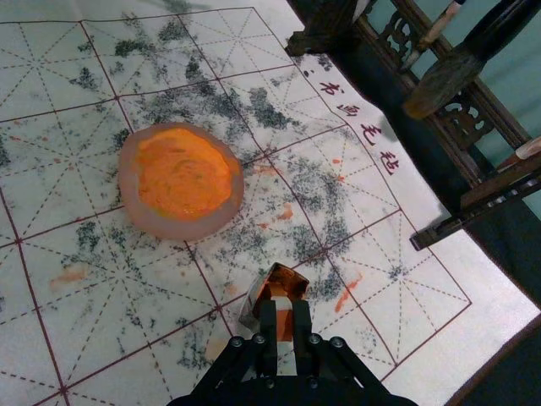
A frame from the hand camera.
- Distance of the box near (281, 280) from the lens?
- about 0.198m
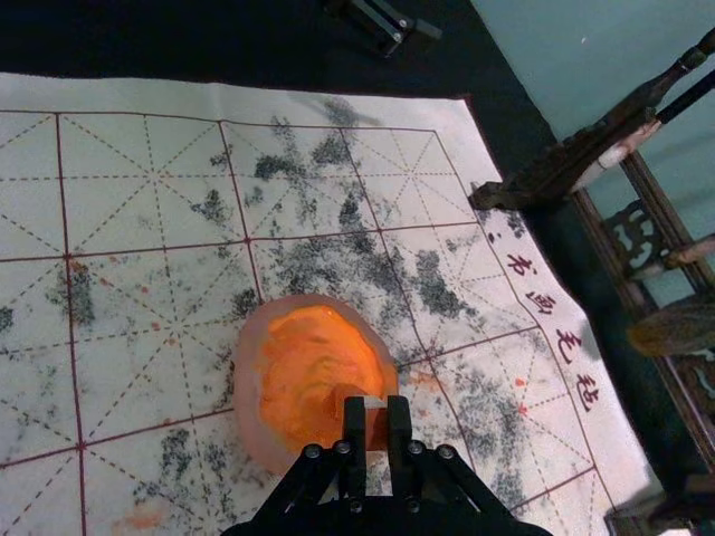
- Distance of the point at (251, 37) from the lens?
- about 0.370m
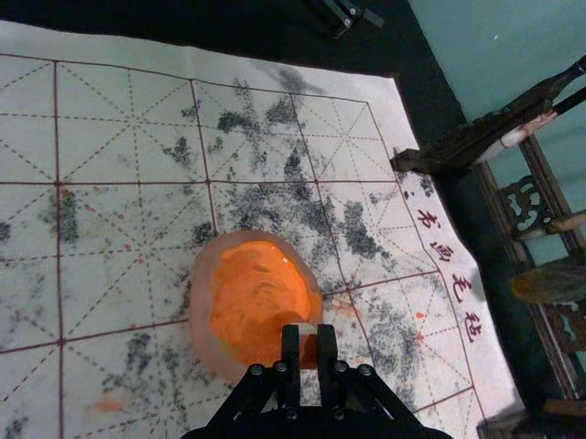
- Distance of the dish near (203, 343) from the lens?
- about 0.217m
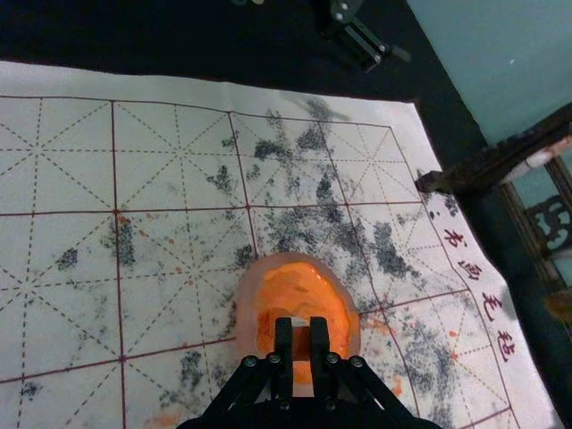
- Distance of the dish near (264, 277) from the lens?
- about 0.252m
